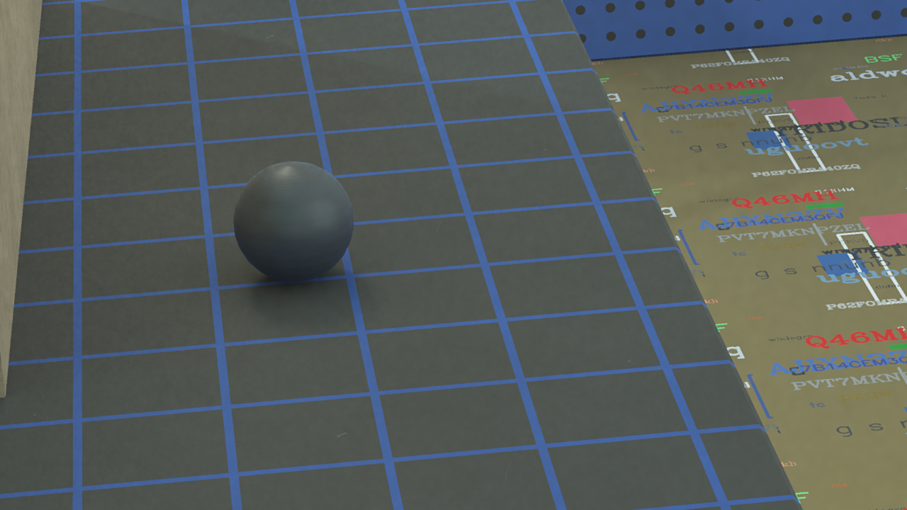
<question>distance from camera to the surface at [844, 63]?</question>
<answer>300 cm.</answer>
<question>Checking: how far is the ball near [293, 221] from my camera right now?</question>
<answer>97 cm.</answer>
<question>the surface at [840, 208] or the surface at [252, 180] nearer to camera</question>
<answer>The surface at [252, 180].</answer>
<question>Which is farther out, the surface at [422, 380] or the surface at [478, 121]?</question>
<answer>The surface at [478, 121].</answer>
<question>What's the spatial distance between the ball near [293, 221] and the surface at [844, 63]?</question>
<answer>208 cm.</answer>
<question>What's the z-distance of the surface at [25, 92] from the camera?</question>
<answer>113 cm.</answer>
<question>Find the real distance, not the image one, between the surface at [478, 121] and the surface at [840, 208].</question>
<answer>156 cm.</answer>
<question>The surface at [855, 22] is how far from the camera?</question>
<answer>305 cm.</answer>
